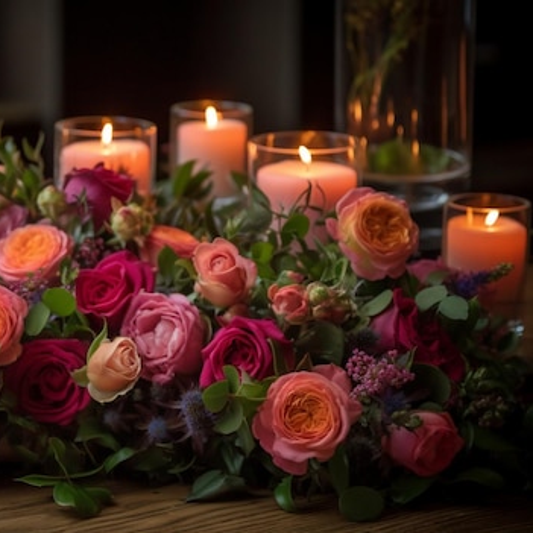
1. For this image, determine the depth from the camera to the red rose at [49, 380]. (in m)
Approx. 1.77m.
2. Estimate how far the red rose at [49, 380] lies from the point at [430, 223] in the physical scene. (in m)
Approx. 0.66m.
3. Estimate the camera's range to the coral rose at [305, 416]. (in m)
Approx. 1.70m.
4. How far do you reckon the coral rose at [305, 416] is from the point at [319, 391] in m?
Approx. 0.02m.
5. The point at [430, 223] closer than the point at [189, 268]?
Nope.
